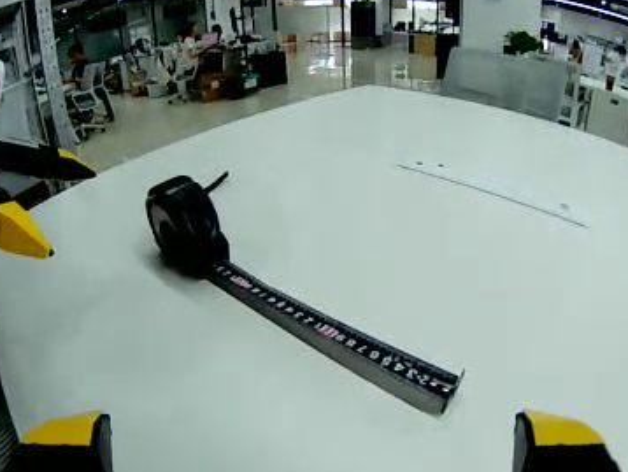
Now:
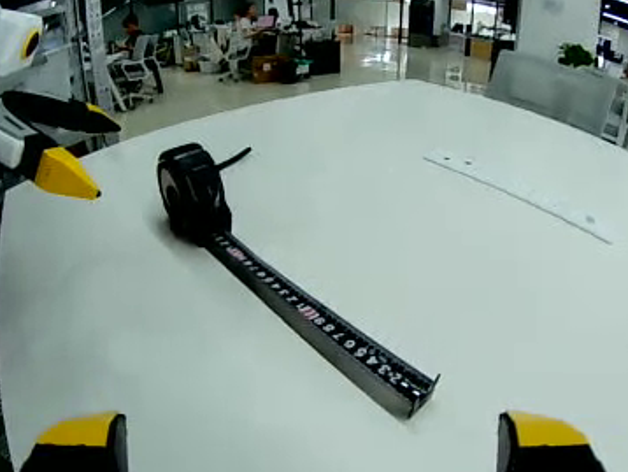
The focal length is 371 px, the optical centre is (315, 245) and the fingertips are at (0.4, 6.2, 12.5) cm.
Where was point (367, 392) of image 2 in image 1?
[398, 396]
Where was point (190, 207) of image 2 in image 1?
[187, 241]
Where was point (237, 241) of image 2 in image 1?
[239, 269]
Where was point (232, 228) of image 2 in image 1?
[230, 257]
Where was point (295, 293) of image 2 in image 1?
[310, 314]
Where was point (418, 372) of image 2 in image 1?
[443, 371]
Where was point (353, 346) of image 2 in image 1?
[378, 356]
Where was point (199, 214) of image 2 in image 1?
[196, 247]
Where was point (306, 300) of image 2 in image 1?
[322, 320]
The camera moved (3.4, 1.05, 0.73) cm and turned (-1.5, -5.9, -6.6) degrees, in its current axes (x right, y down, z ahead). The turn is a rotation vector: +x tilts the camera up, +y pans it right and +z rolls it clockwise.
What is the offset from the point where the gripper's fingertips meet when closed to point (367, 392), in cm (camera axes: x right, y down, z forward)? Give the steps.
Same point in image 1: (398, 396)
Lens distortion: large, but it has little effect on this depth
With the camera's turn undone = (398, 396) rotated by (1.5, 5.9, 6.6) degrees = (420, 399)
Shift in x = 420 - 367 = 53 px
Pixels from centre = 420 - 315 = 105 px
Depth = (focal length * move right - pixels from centre * move ahead) / shift = (371 * 3.4 - 105 * 0.73) / 53 = (1261.4 - 76.65) / 53 = 1184.75 / 53 = 22.4 cm
Right of the camera ≈ 3.3 cm
Down from the camera ≈ 9.4 cm
From the fingertips = (right, down, depth) - fingertips = (3.3, 9.4, 22.4) - (0.4, 6.2, 12.5) = (2.9, 3.2, 9.9) cm
Between the fingers? no
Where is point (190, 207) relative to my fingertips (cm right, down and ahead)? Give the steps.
Same point in image 1: (187, 241)
Lens distortion: small
With the camera's turn undone = (187, 241) rotated by (1.5, 5.9, 6.6) degrees = (230, 219)
Shift in x = 230 - 190 = 40 px
Pixels from centre = 230 - 315 = -85 px
Depth = (focal length * move right - pixels from centre * move ahead) / shift = (371 * 3.4 - (-85) * 0.73) / 40 = (1261.4 - (-62.05)) / 40 = 1323.45 / 40 = 33.1 cm
Right of the camera ≈ -11.6 cm
Down from the camera ≈ -3.4 cm
From the fingertips = (right, down, depth) - fingertips = (-11.6, -3.4, 33.1) - (0.4, 6.2, 12.5) = (-12.0, -9.6, 20.6) cm
Between the fingers? no
